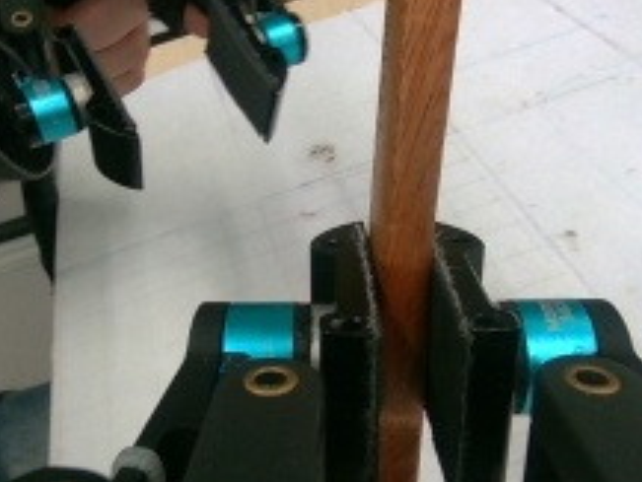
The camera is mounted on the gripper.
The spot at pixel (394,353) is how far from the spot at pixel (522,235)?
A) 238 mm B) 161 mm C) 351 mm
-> A
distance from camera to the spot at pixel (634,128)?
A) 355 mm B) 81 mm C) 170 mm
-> A
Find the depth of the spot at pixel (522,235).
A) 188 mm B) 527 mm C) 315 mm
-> C
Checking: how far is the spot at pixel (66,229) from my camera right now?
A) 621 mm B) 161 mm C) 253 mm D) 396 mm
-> D
